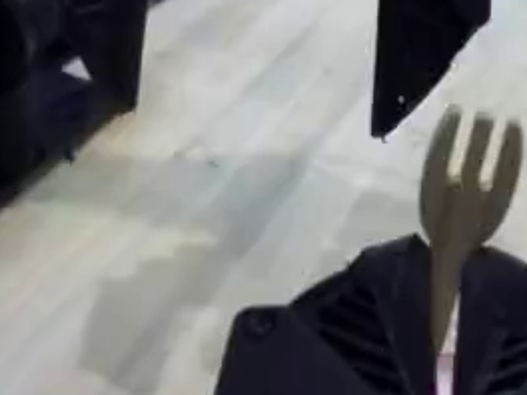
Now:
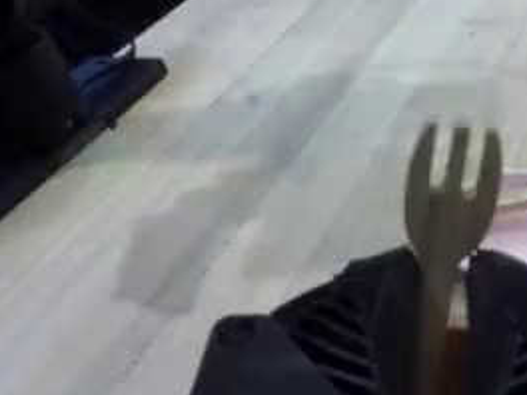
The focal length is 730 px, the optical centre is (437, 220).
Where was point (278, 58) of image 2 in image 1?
[237, 121]
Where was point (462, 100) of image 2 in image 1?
[402, 219]
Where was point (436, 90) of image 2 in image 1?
[380, 199]
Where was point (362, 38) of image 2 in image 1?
[318, 121]
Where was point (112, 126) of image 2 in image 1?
[71, 159]
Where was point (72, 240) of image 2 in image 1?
[35, 289]
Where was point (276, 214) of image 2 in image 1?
[233, 305]
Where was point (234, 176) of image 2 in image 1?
[194, 252]
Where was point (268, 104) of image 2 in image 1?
[227, 175]
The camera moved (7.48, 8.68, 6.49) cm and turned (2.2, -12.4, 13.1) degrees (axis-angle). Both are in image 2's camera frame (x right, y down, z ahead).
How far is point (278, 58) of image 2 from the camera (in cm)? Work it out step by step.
Same point in image 1: (237, 121)
Lens distortion: small
Corrected for the turn = (237, 121) rotated by (-2.2, 12.4, -13.1) degrees = (386, 181)
Disparity in y = 181 - 58 = 123 px
Pixels from centre = 181 - 220 = -39 px
Depth = (focal length · move down - pixels from centre · move ahead) / disparity = (730 · 8.68 - (-39) · 6.49) / 123 = (6336.4 - (-253.11)) / 123 = 6589.51 / 123 = 53.6 cm
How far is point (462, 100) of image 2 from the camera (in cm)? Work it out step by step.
Same point in image 1: (402, 219)
Lens distortion: small
Corrected for the turn = (402, 219) rotated by (-2.2, 12.4, -13.1) degrees = (564, 237)
Disparity in y = 237 - 100 = 137 px
Pixels from centre = 237 - 220 = 17 px
Depth = (focal length · move down - pixels from centre · move ahead) / disparity = (730 · 8.68 - 17 · 6.49) / 137 = (6336.4 - 110.33) / 137 = 6226.07 / 137 = 45.4 cm
